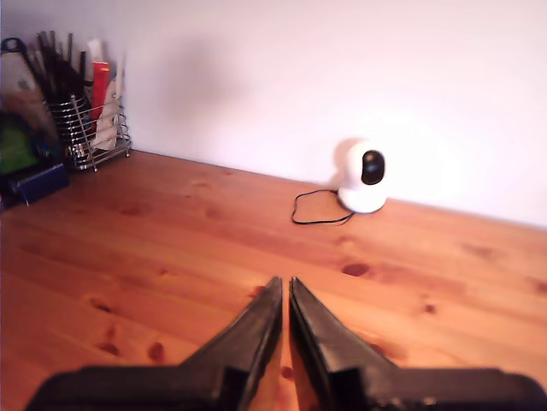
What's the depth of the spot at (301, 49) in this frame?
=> 66 cm
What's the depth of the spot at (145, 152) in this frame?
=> 92 cm
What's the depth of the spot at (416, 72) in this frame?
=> 61 cm
